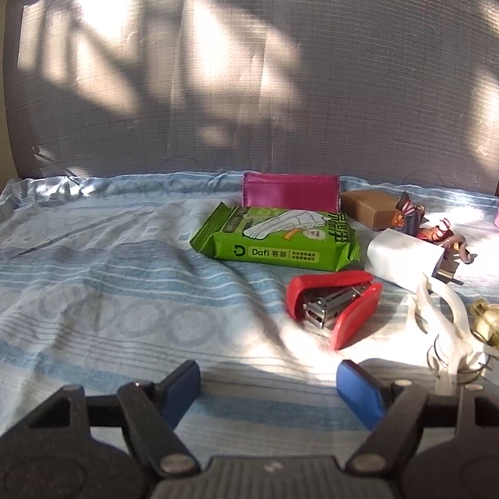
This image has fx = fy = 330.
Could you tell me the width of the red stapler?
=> approximately 4.6 cm
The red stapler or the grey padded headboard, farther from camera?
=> the grey padded headboard
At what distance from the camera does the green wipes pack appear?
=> approximately 24.2 cm
